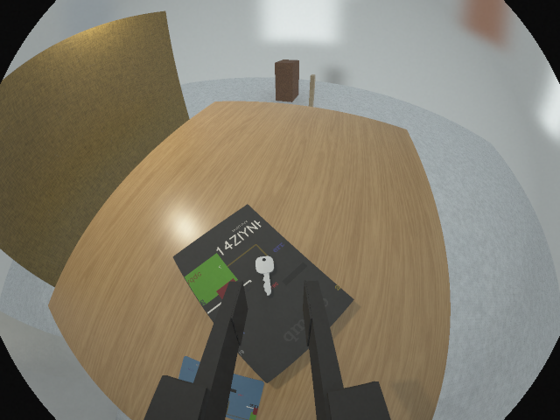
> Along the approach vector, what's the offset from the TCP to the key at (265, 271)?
Roughly 8.1 cm
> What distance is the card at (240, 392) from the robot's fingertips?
Roughly 13.1 cm
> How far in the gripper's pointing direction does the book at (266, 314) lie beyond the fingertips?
Roughly 4.6 cm
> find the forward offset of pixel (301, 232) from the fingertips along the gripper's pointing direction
Roughly 13.4 cm
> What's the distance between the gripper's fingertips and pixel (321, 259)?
Roughly 12.1 cm
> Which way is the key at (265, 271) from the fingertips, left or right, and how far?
Left: 1.3 cm
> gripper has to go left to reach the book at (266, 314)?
Yep
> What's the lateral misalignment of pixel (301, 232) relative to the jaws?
Right: 2.8 cm
